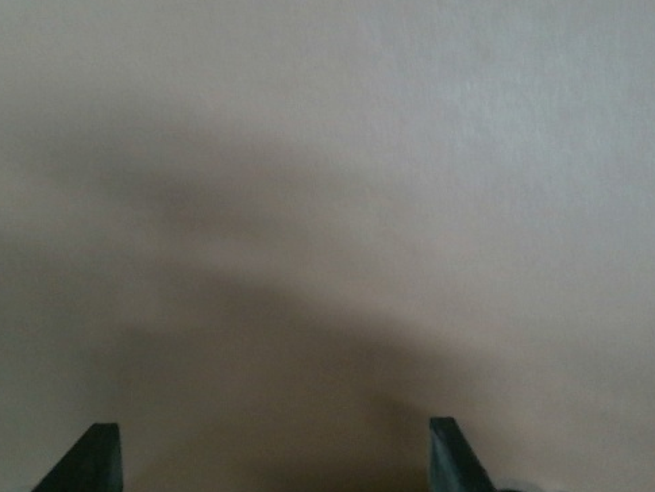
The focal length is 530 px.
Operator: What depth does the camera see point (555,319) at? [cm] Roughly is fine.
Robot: 27 centimeters
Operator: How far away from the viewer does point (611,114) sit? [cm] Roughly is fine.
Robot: 24 centimeters
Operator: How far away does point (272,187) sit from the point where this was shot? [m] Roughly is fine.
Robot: 0.26 meters
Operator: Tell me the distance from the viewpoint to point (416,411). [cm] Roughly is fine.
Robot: 28 centimeters
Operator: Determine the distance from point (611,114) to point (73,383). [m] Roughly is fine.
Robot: 0.31 meters
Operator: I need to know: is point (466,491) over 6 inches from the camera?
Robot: no
